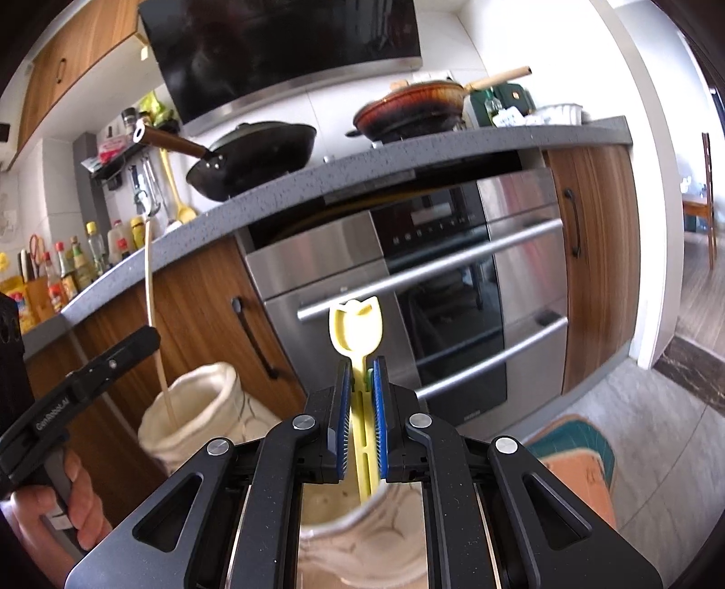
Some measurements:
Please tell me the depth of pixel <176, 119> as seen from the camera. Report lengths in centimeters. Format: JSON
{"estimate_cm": 68.6}
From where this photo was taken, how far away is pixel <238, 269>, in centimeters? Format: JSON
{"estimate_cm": 38.7}
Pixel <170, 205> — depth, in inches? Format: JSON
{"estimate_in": 30.8}
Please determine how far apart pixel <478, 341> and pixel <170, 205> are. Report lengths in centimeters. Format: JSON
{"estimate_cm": 103.8}
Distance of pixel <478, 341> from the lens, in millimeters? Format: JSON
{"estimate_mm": 499}
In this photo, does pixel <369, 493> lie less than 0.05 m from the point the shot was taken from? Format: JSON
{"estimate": false}
